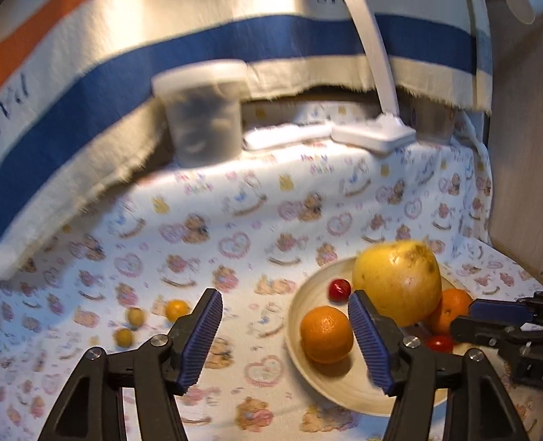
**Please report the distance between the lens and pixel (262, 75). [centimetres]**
Roughly 25 centimetres.

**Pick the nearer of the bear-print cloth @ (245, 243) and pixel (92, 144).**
The closer one is pixel (92, 144).

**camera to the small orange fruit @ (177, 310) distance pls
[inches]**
About 9 inches from the camera.

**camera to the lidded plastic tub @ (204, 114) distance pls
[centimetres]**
Roughly 22 centimetres from the viewpoint.

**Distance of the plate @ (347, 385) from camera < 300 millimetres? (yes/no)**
Yes.

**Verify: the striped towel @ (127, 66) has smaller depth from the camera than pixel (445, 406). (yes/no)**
No.

